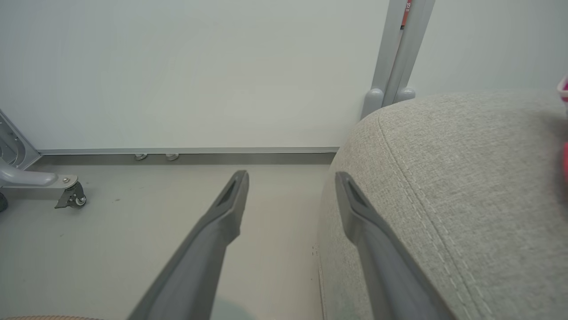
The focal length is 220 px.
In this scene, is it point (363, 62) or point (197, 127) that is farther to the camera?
point (197, 127)

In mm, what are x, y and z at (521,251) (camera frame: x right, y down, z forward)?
(108, 41, 93)

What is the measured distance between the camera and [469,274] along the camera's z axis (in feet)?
0.321

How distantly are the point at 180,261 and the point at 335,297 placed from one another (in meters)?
0.173

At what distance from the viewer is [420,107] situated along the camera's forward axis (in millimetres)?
198

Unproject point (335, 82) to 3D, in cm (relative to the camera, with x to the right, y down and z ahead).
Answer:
(10.9, -16.0, 45.7)

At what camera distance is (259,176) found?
0.599m

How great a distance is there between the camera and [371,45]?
408 mm

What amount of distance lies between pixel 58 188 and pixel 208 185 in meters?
0.353

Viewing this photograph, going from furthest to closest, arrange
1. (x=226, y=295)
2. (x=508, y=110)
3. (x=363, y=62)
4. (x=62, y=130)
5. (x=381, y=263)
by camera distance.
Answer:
(x=62, y=130)
(x=363, y=62)
(x=226, y=295)
(x=508, y=110)
(x=381, y=263)

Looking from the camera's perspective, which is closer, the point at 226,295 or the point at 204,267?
the point at 204,267

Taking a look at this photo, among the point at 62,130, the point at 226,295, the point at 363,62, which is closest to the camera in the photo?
the point at 226,295

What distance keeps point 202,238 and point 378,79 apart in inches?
18.86

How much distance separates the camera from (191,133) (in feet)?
1.809

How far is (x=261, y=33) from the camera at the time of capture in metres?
0.402

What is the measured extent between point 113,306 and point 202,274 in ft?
1.559

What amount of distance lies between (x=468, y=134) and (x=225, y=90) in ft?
1.426

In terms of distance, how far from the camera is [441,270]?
106 millimetres

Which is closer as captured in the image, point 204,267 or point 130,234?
point 204,267

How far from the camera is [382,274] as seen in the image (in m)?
0.063

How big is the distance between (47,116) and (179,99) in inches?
14.64

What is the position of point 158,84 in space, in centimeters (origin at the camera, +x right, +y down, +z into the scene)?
(-27.1, -16.3, 47.0)

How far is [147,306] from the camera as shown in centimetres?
5.2
